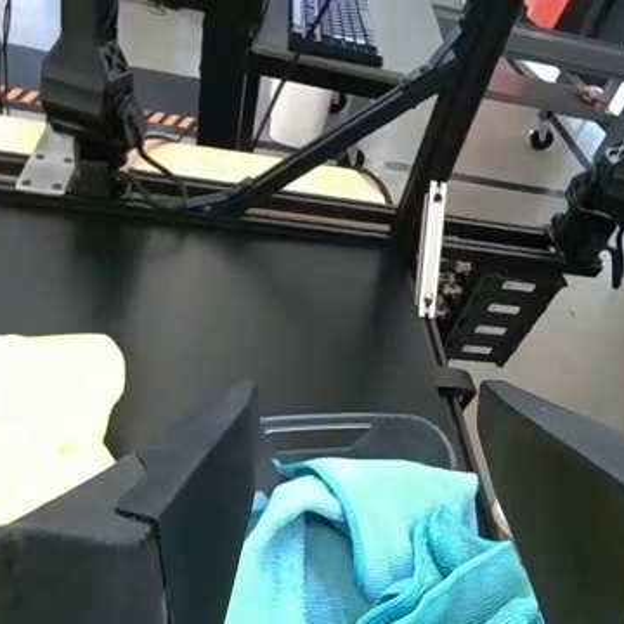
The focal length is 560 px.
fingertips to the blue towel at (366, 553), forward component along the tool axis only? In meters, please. Around 0.133 m to go.
